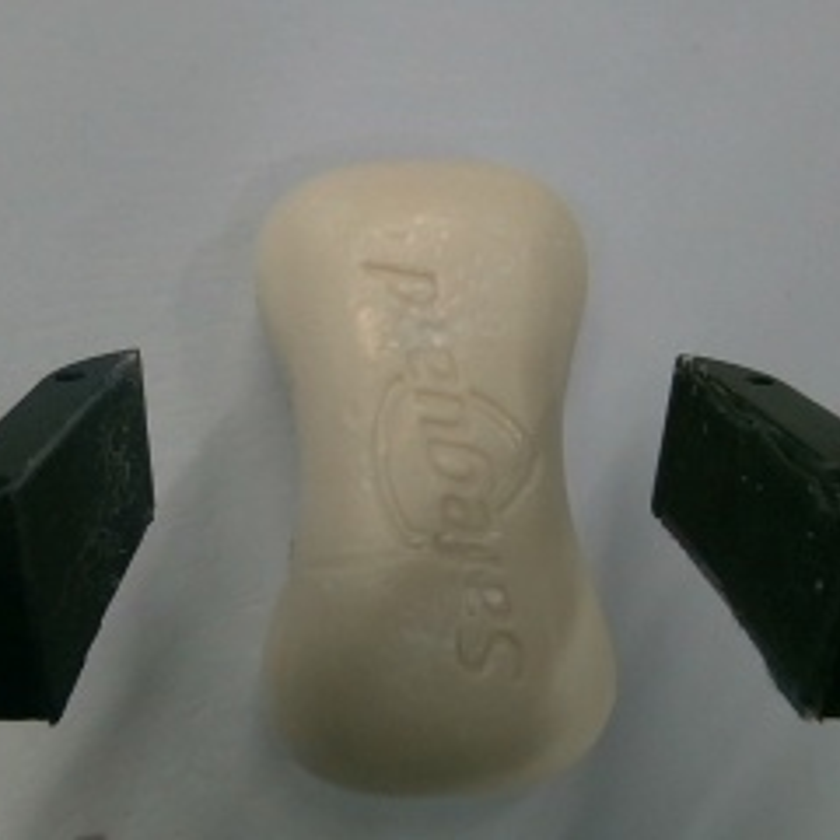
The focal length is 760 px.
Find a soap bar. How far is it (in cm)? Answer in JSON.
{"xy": [435, 649], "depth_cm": 10.0}
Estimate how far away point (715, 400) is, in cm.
9.3
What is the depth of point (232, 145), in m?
0.140
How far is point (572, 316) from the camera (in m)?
0.113
